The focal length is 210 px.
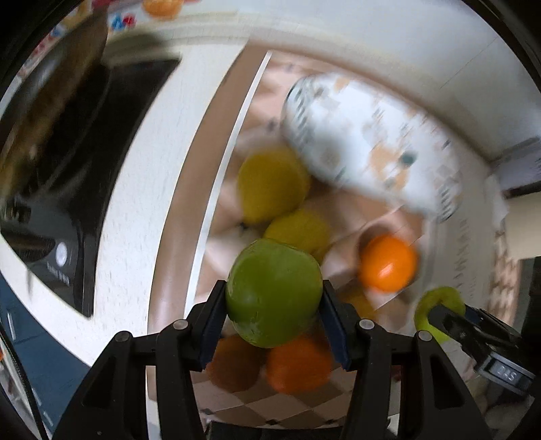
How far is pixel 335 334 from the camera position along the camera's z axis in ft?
0.261

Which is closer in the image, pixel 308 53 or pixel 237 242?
pixel 237 242

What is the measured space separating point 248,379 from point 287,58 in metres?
0.411

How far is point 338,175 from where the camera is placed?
0.212 metres

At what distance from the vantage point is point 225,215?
20.8 cm

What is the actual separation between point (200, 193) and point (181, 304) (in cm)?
11.9

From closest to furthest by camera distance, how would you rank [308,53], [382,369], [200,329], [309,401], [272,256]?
[382,369], [200,329], [272,256], [309,401], [308,53]

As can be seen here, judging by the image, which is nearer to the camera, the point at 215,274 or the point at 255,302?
the point at 255,302

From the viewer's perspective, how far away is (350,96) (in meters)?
0.227

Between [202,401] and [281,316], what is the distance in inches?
8.53

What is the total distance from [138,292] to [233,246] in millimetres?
123

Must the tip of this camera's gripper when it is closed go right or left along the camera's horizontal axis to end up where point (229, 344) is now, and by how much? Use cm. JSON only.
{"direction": "left", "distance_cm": 3.7}

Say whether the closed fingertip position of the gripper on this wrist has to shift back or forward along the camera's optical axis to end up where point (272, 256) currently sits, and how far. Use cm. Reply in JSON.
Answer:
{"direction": "back", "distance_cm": 3.3}

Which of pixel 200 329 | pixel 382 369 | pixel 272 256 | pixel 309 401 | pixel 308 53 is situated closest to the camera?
pixel 382 369

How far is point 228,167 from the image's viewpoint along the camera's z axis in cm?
21.3

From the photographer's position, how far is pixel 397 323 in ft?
0.713

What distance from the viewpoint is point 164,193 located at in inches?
8.01

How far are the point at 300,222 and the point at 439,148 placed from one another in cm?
28.4

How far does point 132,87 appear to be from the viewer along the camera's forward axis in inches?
8.06

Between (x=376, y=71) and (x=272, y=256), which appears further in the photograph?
(x=376, y=71)

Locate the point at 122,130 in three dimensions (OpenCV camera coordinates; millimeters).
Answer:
(-197, -131, 199)

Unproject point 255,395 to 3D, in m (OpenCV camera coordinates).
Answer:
(-0.020, 0.200, 0.191)

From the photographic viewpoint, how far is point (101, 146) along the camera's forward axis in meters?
0.193

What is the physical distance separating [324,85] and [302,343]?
11.56 inches

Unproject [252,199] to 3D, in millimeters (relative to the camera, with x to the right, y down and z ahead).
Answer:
(-16, -25, 171)

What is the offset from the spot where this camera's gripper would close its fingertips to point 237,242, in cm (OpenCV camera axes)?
(-3.4, -2.2, 7.6)

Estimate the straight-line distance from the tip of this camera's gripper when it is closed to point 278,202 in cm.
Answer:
7.0
